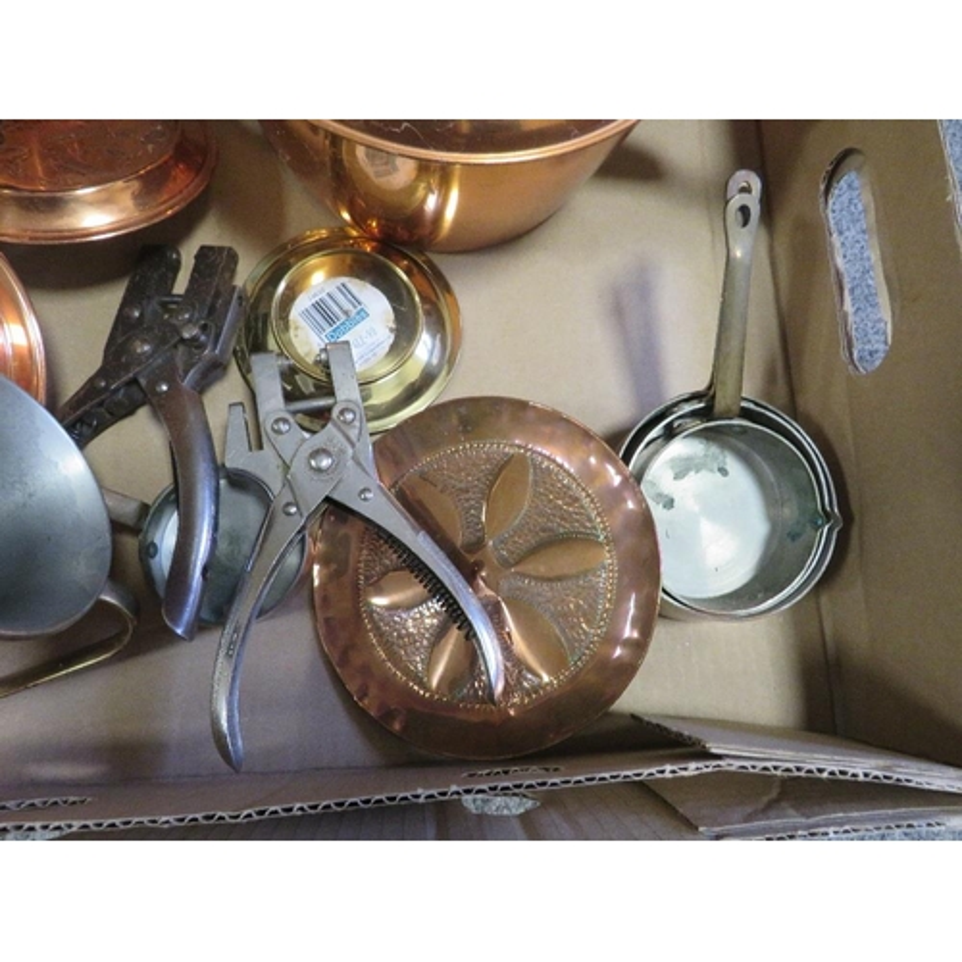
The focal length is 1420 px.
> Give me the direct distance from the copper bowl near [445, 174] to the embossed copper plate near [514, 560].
approximately 6.4 inches
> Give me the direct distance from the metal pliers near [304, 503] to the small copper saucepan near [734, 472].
approximately 8.4 inches
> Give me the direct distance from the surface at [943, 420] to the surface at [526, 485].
approximately 6.7 inches
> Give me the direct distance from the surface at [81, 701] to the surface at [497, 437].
approximately 8.3 inches
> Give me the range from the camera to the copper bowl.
approximately 21.5 inches
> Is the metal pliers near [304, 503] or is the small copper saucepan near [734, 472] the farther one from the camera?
the small copper saucepan
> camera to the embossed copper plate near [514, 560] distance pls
approximately 23.4 inches
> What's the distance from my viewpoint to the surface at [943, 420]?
approximately 21.6 inches
